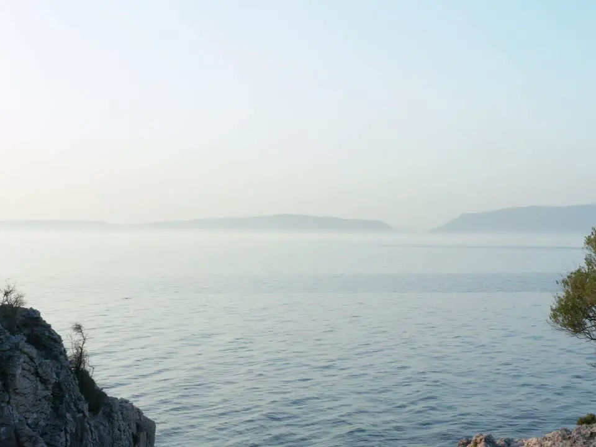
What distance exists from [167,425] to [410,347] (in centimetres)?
2925

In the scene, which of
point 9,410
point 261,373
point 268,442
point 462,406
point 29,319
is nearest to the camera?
point 9,410

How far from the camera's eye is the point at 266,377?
49.9 m

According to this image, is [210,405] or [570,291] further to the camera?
[210,405]

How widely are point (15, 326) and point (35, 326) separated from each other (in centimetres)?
125

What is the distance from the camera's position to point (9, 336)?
85.3 ft

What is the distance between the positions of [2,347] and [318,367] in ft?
104

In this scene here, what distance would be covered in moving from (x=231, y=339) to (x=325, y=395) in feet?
74.5

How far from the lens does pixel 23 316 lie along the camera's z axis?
2904 centimetres

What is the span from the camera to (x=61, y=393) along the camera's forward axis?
88.5 ft

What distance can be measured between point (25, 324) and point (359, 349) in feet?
122

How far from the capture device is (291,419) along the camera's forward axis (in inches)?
1550

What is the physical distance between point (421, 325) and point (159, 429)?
4238cm

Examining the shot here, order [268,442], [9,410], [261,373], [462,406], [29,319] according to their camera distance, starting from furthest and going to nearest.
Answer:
[261,373] > [462,406] > [268,442] > [29,319] > [9,410]

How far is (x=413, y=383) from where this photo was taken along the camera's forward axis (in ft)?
156

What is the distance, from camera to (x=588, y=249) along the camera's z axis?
95.0 ft

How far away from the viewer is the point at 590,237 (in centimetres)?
2687

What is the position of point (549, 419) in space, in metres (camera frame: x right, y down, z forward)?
(15.13, 11.81, 38.24)

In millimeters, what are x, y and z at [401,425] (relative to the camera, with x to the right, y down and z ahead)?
(6179, 12087, 37915)

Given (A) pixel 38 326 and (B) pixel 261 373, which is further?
(B) pixel 261 373

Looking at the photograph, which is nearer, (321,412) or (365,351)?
(321,412)

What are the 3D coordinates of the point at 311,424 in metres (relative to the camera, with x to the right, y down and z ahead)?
(0.80, 12.14, 38.24)

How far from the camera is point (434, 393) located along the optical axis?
44940 millimetres
